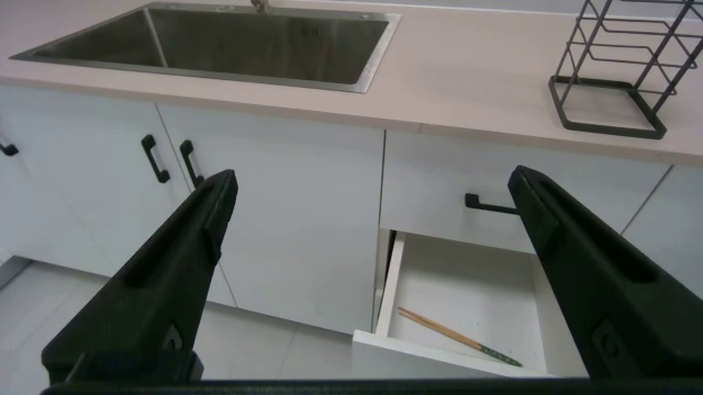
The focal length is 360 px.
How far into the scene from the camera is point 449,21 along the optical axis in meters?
0.856

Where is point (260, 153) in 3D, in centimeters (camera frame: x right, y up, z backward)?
(-15.0, 8.6, -61.3)

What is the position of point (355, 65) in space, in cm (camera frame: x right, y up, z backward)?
(1.4, 34.3, -89.0)

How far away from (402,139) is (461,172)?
0.106 m

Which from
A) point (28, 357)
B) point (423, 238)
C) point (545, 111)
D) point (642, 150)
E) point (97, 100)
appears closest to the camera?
point (642, 150)

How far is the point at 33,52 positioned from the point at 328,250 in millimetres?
700

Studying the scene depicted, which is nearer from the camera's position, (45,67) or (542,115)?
(542,115)

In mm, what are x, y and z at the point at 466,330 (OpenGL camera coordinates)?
(229, -249, -709)

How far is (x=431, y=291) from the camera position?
2.530 feet

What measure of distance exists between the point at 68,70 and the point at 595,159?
0.860 meters

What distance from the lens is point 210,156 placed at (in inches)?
25.34

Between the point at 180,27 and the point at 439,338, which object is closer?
the point at 439,338

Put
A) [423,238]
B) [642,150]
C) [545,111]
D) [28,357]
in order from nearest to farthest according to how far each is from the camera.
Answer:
[642,150] → [545,111] → [423,238] → [28,357]

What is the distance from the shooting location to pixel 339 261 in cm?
75.7

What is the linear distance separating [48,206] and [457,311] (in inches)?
38.89

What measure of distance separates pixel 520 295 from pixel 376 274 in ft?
1.012

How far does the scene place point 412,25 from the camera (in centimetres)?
83.1

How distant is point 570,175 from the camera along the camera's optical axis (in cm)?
51.3

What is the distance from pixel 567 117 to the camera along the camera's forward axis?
497 millimetres

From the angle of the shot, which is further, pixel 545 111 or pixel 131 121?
pixel 131 121

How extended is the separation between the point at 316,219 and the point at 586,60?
1.948 feet

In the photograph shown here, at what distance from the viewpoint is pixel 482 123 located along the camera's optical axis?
0.493 m

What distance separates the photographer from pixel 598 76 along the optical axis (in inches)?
24.60
